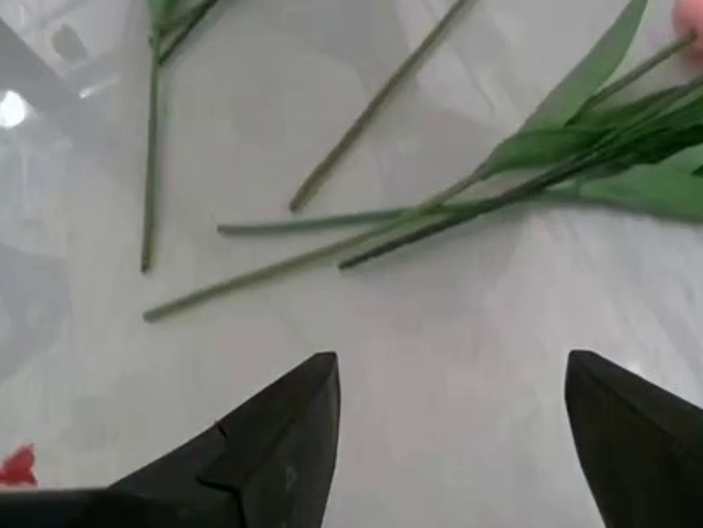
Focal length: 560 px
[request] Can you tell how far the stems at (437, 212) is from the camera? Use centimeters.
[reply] 26.0 cm
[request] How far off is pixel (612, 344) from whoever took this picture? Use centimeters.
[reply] 20.5 cm
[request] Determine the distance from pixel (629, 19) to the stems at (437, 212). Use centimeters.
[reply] 12.7 cm
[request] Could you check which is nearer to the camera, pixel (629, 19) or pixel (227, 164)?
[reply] Pixel (629, 19)
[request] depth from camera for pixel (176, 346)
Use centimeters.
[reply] 27.4 cm
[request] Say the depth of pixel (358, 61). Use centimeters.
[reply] 32.8 cm
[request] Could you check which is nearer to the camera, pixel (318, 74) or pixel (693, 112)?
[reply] Pixel (693, 112)
